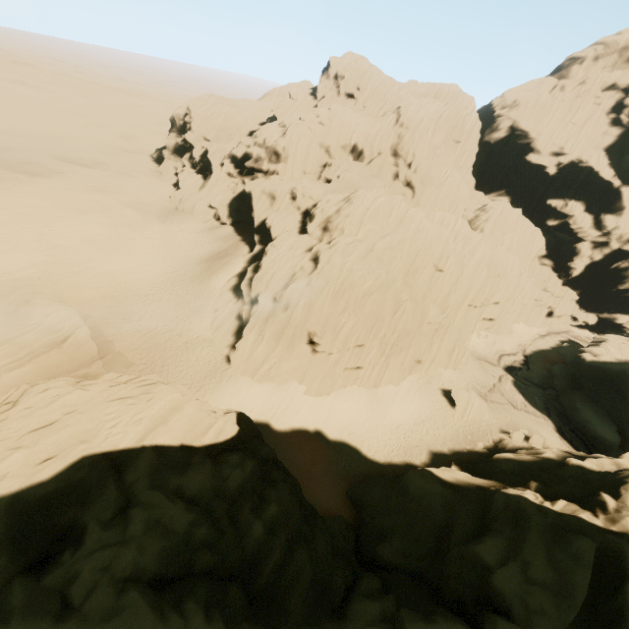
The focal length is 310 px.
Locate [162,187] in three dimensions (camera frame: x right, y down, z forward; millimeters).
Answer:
(-28803, -24142, 59656)

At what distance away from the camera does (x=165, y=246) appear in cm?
4125

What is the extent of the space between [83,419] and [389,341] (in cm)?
2565

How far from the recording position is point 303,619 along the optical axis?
482 inches

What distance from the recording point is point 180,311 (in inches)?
1259

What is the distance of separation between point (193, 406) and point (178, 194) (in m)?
52.3

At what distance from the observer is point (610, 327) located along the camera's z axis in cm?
5322

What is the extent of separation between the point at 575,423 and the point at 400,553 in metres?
28.6

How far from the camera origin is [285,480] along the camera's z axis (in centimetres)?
1480

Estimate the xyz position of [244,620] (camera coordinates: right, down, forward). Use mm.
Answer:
(-2076, 9042, 9289)

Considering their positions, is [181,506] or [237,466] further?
[237,466]

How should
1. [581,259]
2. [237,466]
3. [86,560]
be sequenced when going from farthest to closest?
[581,259] > [237,466] > [86,560]

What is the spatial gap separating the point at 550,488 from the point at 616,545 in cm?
1902

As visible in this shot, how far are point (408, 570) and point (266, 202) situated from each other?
134ft

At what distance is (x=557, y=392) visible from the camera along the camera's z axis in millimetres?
38656

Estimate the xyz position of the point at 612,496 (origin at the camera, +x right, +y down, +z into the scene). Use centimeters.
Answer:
(1743, 1065, 1838)

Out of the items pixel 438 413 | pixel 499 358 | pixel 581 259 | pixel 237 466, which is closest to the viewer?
pixel 237 466

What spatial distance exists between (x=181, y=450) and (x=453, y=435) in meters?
27.3

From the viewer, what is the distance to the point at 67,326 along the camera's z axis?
22.4m

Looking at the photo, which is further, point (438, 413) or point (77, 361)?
point (438, 413)

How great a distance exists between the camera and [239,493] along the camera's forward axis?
12406mm

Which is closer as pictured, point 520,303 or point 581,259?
point 520,303

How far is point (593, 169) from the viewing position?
48.9 m
